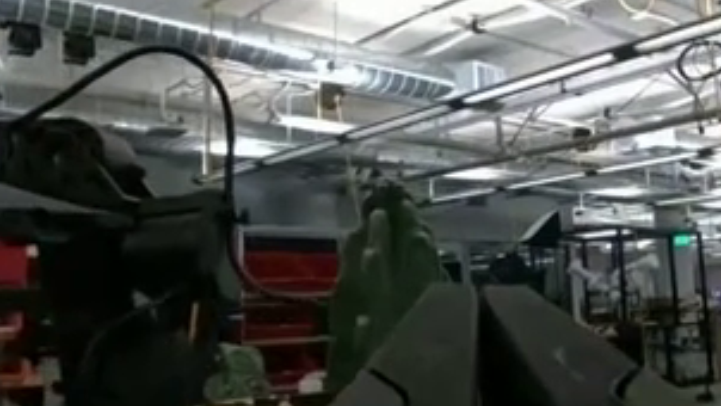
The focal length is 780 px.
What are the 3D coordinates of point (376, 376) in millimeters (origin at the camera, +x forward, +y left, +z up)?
(74, -2, -16)

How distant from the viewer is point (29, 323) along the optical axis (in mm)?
2326

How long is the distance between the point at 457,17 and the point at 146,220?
4.219 meters

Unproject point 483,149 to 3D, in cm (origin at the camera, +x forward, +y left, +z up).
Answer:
(555.5, -89.4, 39.2)

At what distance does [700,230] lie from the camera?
16.903ft

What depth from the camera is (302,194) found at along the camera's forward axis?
5640 millimetres

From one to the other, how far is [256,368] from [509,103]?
2820 millimetres

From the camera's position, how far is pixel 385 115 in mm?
5542

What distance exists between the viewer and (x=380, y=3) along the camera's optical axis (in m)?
4.384

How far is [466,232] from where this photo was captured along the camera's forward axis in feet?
17.807

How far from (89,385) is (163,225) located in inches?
4.68

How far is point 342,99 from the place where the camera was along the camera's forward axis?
17.888ft

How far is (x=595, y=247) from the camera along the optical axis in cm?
533.9

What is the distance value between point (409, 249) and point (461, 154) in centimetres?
522.5

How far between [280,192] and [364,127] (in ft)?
2.497

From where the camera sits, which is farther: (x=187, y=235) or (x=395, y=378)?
(x=187, y=235)

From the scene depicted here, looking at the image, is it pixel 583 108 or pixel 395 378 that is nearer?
pixel 395 378

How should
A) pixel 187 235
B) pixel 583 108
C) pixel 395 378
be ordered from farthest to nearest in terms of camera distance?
pixel 583 108, pixel 187 235, pixel 395 378

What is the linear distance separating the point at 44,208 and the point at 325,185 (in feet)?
17.000

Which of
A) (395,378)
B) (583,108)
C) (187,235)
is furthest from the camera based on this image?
(583,108)

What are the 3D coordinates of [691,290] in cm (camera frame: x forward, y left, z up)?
(513.8, -223.7, -58.7)

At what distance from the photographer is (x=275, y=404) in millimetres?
3010
